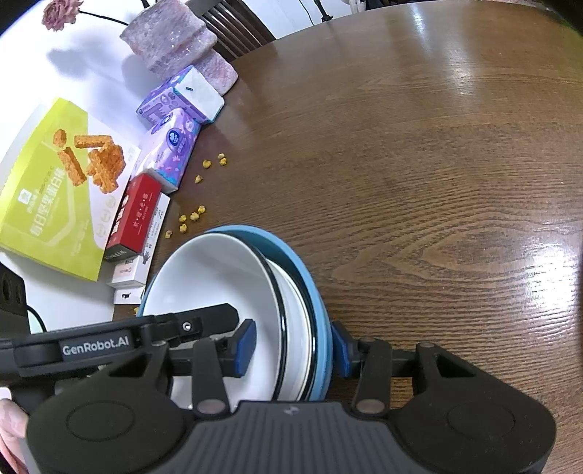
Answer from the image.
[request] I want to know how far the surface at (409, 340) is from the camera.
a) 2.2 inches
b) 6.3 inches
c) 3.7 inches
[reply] b) 6.3 inches
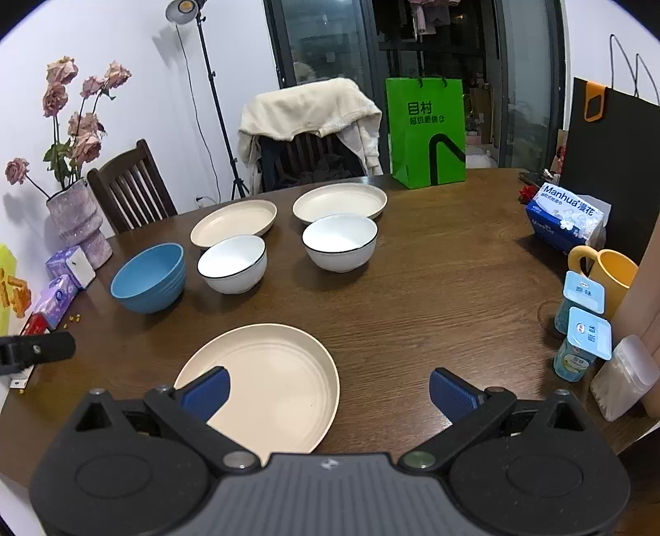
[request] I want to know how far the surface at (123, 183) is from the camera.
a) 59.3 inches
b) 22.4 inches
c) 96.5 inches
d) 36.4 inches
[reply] d) 36.4 inches
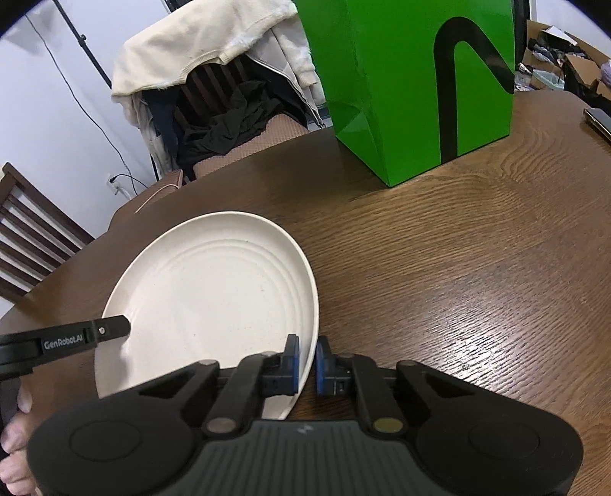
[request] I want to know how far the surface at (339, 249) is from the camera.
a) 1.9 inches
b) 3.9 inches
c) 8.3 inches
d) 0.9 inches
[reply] c) 8.3 inches
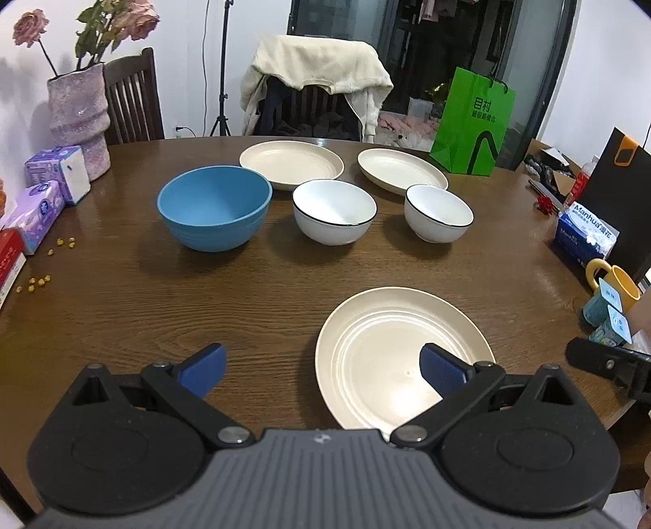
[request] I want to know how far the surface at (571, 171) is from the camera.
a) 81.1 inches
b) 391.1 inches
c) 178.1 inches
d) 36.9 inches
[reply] a) 81.1 inches
